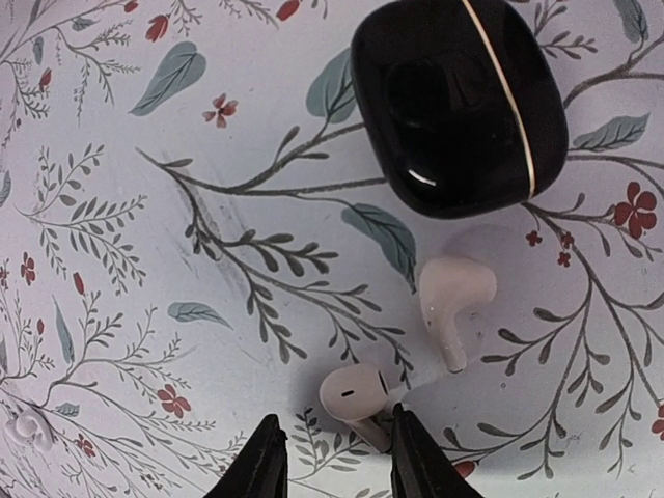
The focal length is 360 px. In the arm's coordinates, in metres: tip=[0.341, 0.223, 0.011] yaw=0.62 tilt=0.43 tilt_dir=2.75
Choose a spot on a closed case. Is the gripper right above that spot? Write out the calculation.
Closed case: pixel (462, 99)
Where the gripper would land: (339, 424)
Error right in the image ~ 0.031 m
Error up in the image ~ 0.083 m
Image right, in the arm's axes = (cos(yaw), sin(yaw)) = (cos(0.62), sin(0.62)) = (0.814, 0.581)
Image up, in the arm's axes = (-sin(yaw), cos(yaw)) = (-0.581, 0.814)
Move = error right * image right + error up * image up = 0.031 * (0.814, 0.581) + 0.083 * (-0.581, 0.814) = (-0.023, 0.086) m
New position = tip + move = (0.341, 0.223) + (-0.023, 0.086) = (0.318, 0.309) m
Length of the move = sqrt((-0.023)**2 + 0.086**2) = 0.089 m
Lined up (within 0.02 m)? 0.089 >= 0.02, so no
